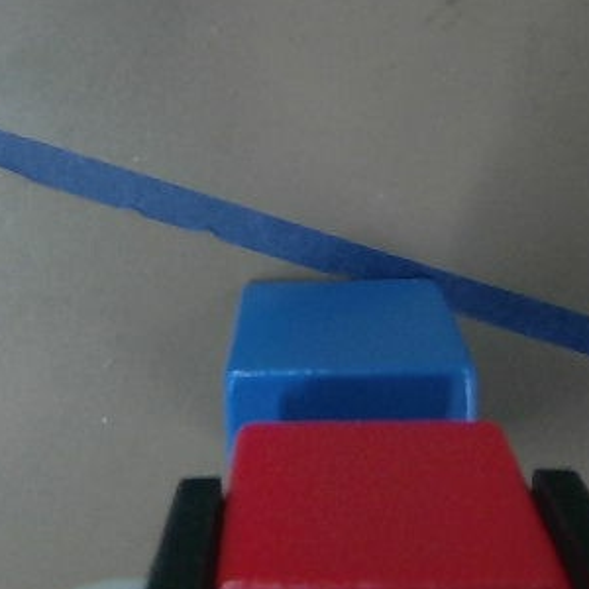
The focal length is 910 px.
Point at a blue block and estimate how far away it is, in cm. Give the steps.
Pixel: (342, 348)
Endpoints: (222, 377), (461, 330)
Size in the image = √((461 − 222)² + (377 − 330)²) = 244 px
Real size ≈ 5.1 cm
Distance = focal length × real size / size in the image = 910 × 5.1 / 244 = 19.0 cm
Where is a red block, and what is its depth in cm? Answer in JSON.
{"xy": [383, 548], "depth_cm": 13.5}
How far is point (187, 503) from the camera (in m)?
0.143
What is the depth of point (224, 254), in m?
0.221
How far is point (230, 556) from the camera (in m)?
0.134
